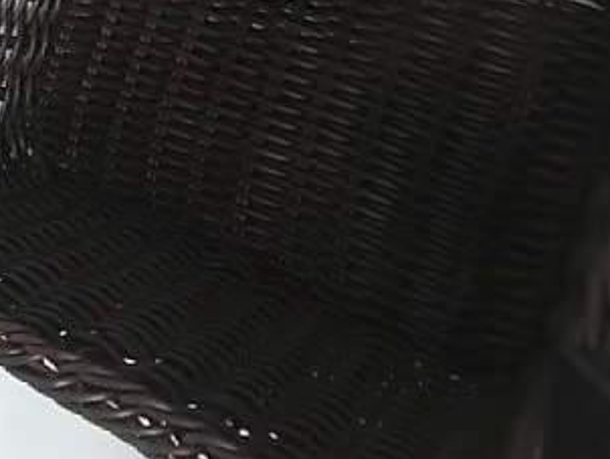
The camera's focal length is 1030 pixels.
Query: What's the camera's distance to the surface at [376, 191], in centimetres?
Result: Close to 35.2 centimetres.
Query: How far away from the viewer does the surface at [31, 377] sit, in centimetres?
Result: It's roughly 29.5 centimetres from the lens.
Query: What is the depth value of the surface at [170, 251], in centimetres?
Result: It's 36.9 centimetres away.
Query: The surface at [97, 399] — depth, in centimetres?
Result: 28.4 centimetres or so.
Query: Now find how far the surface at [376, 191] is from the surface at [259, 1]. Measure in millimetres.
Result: Straight line: 85 millimetres.
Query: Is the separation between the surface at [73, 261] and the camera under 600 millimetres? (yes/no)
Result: Yes.
